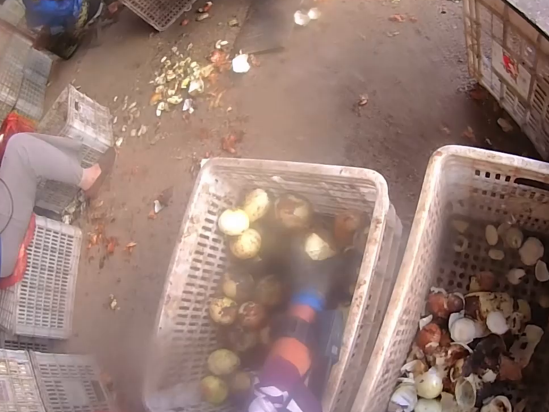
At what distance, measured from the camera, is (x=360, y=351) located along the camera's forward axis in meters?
0.516

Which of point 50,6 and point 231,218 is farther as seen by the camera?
point 50,6

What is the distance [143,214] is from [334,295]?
2.869ft

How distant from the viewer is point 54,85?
7.474ft

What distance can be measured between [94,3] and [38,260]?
1631 mm

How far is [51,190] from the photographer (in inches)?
54.74

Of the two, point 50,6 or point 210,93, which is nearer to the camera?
point 210,93

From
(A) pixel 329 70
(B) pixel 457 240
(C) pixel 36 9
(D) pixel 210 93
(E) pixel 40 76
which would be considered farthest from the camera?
(E) pixel 40 76

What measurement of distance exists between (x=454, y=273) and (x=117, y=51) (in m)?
2.047

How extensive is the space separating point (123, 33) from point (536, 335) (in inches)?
93.80

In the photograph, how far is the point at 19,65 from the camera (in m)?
2.120

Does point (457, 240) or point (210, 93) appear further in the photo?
point (210, 93)

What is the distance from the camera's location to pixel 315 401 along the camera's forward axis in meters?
0.386

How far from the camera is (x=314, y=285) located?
518mm

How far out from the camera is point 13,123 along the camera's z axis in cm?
152.0

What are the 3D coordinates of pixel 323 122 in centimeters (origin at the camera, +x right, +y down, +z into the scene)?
(12.9, -22.3, 91.2)

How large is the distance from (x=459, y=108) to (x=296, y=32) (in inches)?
23.16

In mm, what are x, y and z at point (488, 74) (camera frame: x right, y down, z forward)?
(451, -292, 611)

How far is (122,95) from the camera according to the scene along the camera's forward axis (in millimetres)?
1538

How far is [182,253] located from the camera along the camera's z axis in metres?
0.631

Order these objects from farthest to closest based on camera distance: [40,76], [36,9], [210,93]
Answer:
[40,76]
[36,9]
[210,93]

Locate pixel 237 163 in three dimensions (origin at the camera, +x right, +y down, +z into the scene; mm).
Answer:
(-66, -75, 616)

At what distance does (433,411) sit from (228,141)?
0.911 meters
